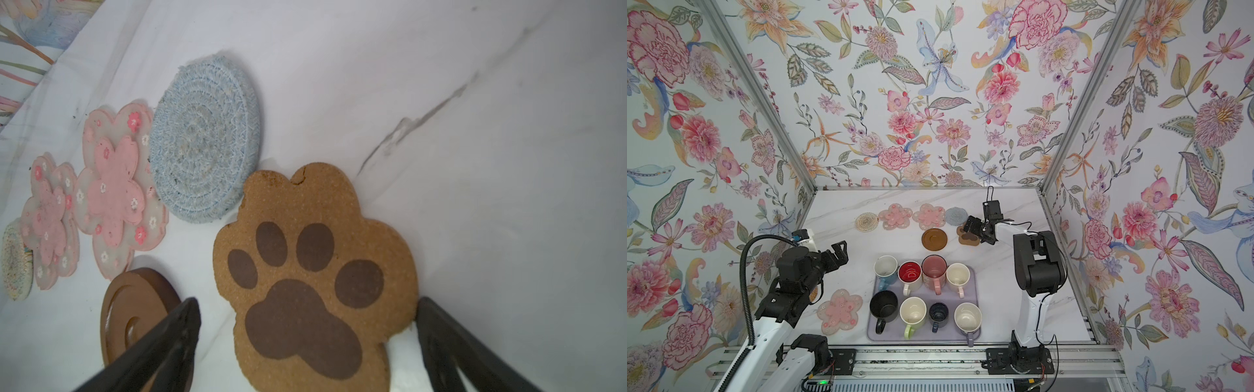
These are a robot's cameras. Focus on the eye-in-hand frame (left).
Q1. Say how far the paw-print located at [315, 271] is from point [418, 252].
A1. 49 mm

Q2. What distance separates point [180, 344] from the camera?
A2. 81 mm

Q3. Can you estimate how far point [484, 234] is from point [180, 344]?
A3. 123 mm

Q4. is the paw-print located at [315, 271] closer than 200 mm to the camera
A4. yes

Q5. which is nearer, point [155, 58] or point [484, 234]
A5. point [484, 234]

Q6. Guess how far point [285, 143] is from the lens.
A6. 128 mm

